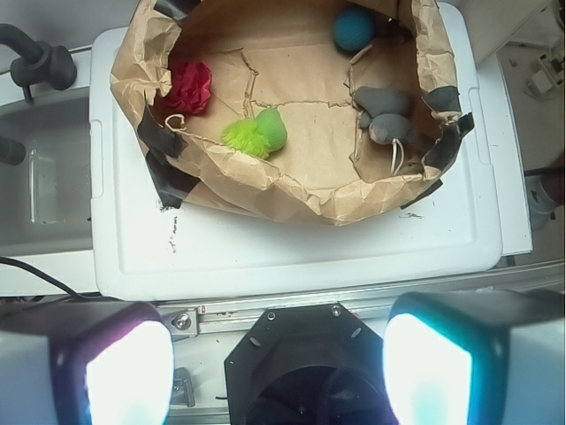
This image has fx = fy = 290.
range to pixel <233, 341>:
30.6 cm
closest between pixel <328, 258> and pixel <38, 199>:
pixel <328, 258>
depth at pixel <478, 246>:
30.0 cm
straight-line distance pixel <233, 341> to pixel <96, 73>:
34.2 cm
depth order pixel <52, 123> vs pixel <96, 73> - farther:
pixel <52, 123>
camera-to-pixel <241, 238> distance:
30.7 cm
